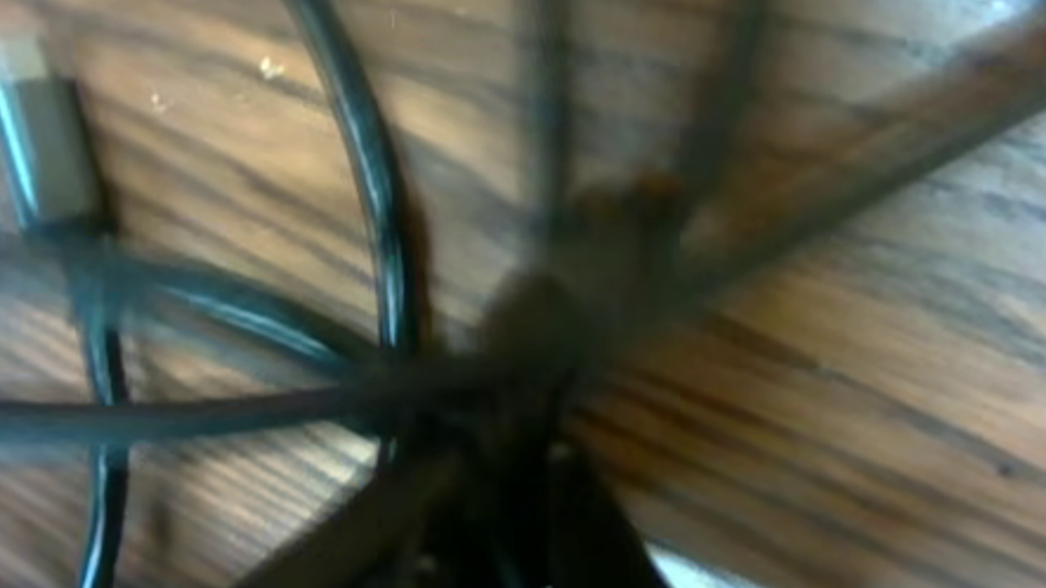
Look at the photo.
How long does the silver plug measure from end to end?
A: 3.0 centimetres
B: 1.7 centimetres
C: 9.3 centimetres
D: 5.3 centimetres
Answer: A: 3.0 centimetres
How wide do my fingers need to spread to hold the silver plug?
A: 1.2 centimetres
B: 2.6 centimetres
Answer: A: 1.2 centimetres
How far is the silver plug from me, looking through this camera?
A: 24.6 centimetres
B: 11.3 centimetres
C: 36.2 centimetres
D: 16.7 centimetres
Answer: B: 11.3 centimetres
